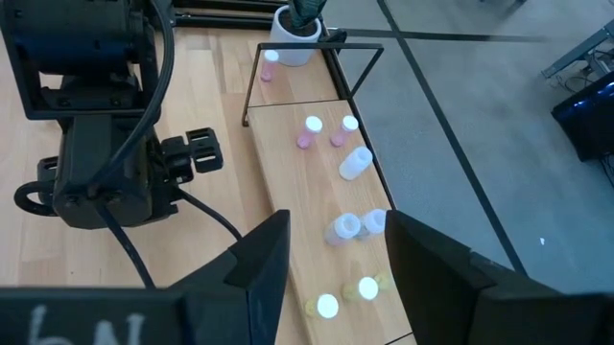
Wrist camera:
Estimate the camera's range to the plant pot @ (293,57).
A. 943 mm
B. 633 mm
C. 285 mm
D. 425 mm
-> B
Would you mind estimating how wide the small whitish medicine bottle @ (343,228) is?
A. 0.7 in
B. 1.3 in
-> B
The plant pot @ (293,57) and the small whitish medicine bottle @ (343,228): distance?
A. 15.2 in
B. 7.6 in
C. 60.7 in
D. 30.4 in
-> A
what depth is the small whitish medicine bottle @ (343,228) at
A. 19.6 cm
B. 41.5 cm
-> B
